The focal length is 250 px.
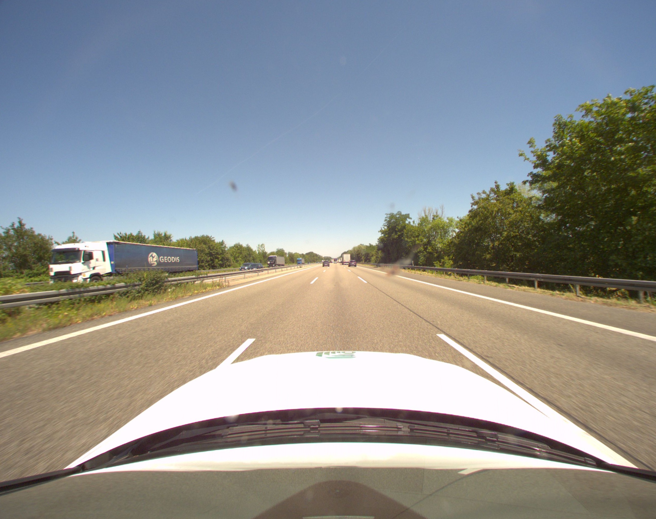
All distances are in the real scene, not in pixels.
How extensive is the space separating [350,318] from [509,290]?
9644 millimetres

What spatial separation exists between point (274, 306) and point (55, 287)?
6.25 m

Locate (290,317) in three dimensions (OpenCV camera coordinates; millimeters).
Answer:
(-1143, 1586, 6674)

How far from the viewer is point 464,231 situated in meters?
25.0

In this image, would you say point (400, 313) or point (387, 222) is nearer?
point (400, 313)

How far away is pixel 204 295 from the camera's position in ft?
36.2

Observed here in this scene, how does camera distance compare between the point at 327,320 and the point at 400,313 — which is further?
the point at 400,313

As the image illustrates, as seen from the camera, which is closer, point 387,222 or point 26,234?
point 26,234

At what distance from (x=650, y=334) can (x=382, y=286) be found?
9.86 m

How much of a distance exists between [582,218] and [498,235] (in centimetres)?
821

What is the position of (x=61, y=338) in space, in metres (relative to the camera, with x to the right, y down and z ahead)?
(-5.56, 1.62, 5.03)

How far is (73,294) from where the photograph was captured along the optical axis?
7576 mm

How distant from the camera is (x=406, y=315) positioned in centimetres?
656

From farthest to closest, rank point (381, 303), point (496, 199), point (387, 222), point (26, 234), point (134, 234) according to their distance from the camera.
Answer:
1. point (387, 222)
2. point (134, 234)
3. point (26, 234)
4. point (496, 199)
5. point (381, 303)

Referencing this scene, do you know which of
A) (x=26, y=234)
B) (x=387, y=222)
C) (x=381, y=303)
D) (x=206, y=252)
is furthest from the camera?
(x=206, y=252)

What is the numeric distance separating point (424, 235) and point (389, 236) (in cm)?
1203

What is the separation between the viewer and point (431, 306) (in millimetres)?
7937

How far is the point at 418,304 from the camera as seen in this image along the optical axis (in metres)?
8.17

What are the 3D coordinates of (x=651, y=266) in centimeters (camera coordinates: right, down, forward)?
(1302, 35, 1002)

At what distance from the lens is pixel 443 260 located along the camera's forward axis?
36.3 m

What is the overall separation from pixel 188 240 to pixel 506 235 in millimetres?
58525

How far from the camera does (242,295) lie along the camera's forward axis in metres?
11.0

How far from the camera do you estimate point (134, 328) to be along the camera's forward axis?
5.76 m
